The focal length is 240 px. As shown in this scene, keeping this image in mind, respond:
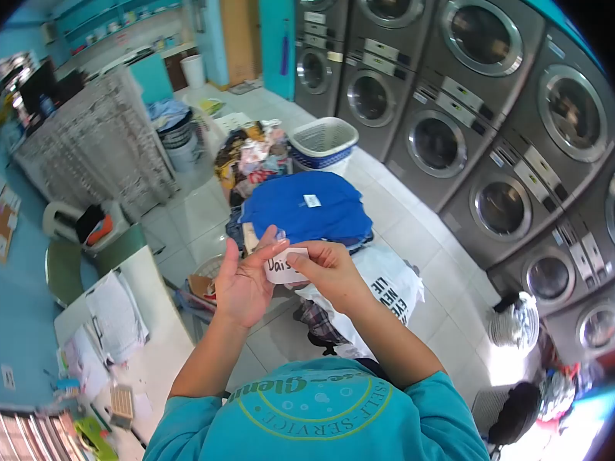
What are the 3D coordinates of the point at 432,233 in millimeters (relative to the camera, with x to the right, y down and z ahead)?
(1060, 6, 1801)

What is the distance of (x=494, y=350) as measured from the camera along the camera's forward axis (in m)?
1.275

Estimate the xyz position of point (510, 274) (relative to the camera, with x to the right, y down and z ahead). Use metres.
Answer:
(1.695, 0.309, 1.385)

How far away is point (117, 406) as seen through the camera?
462mm

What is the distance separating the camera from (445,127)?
1444mm

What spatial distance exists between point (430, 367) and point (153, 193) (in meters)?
2.099

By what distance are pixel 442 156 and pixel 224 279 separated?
191.1cm

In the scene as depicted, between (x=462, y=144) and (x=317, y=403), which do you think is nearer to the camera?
(x=317, y=403)

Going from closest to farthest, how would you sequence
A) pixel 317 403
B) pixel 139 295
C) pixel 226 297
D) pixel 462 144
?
1. pixel 317 403
2. pixel 226 297
3. pixel 139 295
4. pixel 462 144

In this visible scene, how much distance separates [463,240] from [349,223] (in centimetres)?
124.5

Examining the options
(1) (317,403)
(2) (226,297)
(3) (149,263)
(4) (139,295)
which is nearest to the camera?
(1) (317,403)

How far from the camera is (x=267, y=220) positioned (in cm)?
103.3

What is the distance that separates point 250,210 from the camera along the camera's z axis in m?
1.124

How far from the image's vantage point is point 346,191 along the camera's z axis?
4.042 feet

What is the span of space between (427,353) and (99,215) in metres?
2.006

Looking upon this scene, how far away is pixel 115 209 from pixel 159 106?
35.91 inches

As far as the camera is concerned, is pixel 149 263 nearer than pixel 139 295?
No

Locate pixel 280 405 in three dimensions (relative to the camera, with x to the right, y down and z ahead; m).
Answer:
(-0.029, 0.212, 0.227)

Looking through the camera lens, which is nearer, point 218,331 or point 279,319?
point 218,331

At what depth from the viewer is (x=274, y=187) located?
3.823 ft

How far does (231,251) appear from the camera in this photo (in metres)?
0.295

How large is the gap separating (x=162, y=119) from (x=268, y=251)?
193.3 cm

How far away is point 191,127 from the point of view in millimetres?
1781
